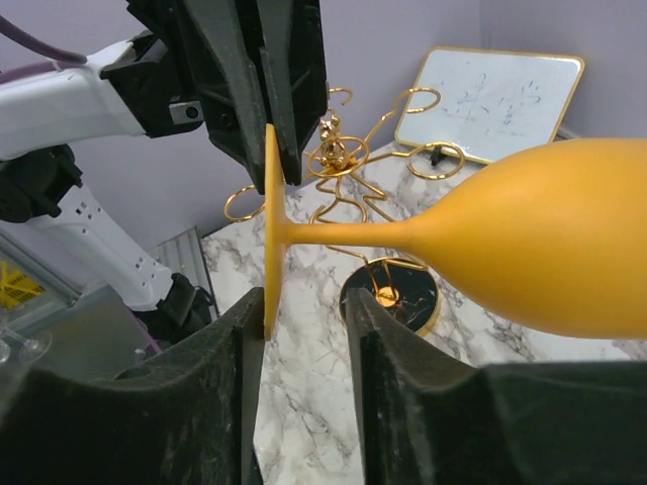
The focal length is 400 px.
Prompt: Work out which of pixel (477, 189) and pixel (408, 80) is closer to the camera.
Response: Pixel (477, 189) is closest.

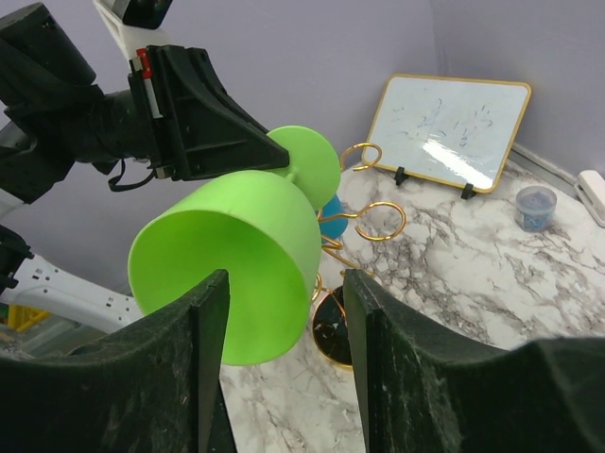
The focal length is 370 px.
Prompt: Work out which of pixel (134, 153) and pixel (419, 330) is closer to the camera.
Response: Pixel (419, 330) is closest.

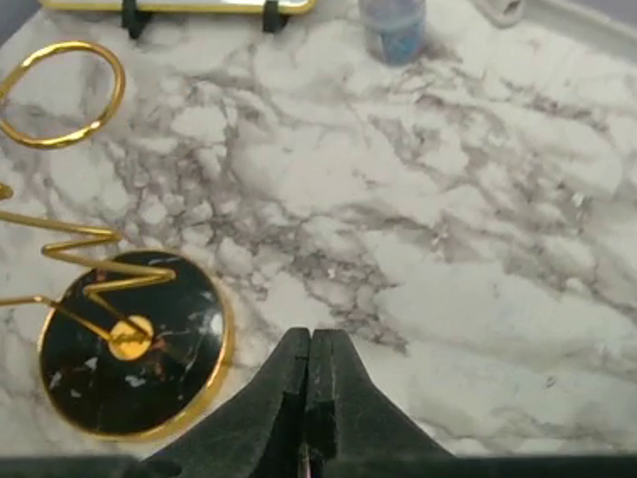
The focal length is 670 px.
Prompt: Work out which of pixel (416, 294) and pixel (379, 85) is closer to the camera.
Response: Pixel (416, 294) is closest.

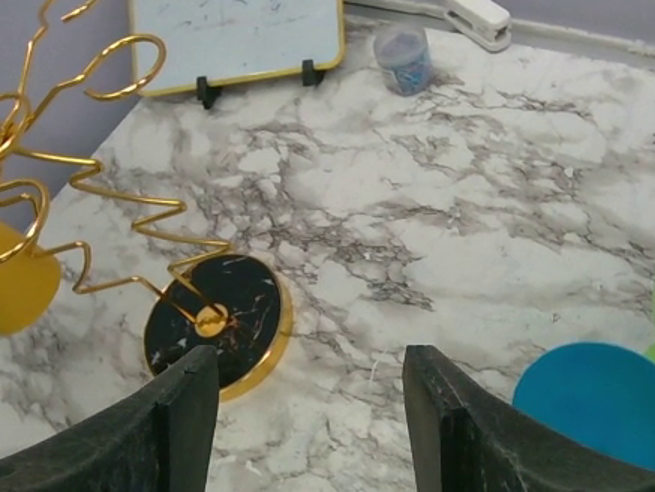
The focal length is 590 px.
Prompt: Work out which of pixel (5, 314) and pixel (21, 447) is closer to the camera.
Response: Pixel (5, 314) is closest.

